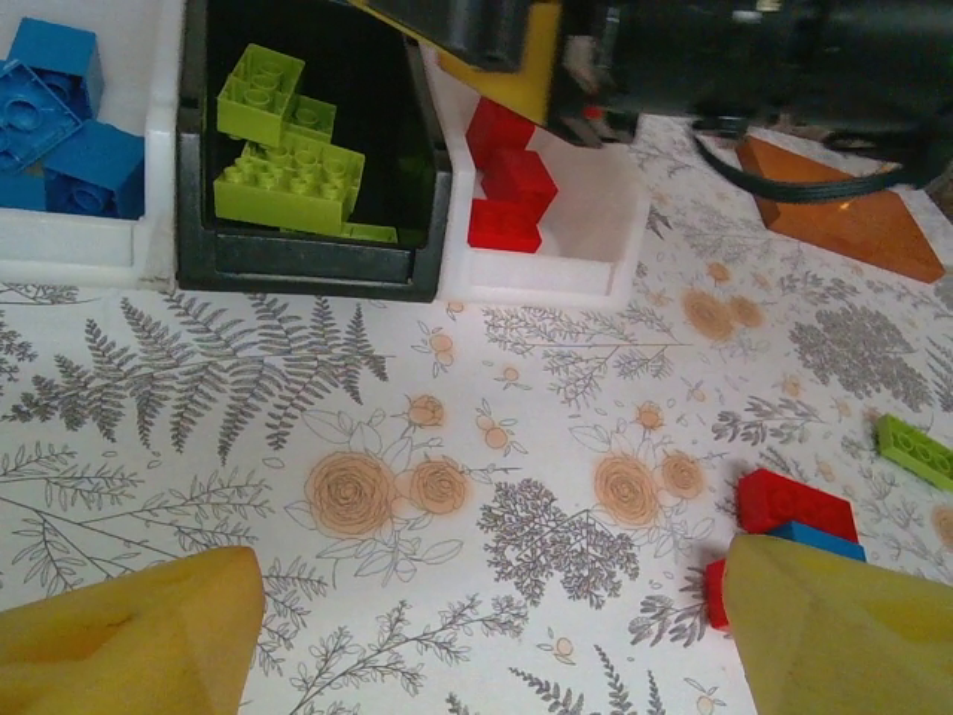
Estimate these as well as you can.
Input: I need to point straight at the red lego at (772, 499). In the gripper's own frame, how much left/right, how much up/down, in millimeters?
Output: Move the gripper 157 mm right and 136 mm down.
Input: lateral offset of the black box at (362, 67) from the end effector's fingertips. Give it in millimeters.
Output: Best guess: 76 mm left.
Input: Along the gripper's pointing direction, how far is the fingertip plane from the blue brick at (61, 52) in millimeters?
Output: 256 mm from the fingertips.
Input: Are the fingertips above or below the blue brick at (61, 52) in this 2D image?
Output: In the 2D image, the fingertips are below the blue brick at (61, 52).
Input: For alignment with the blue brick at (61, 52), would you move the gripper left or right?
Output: The answer is left.
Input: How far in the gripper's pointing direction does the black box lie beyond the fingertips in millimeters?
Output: It's 327 mm.
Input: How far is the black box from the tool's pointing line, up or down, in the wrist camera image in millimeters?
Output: The black box is 78 mm up.
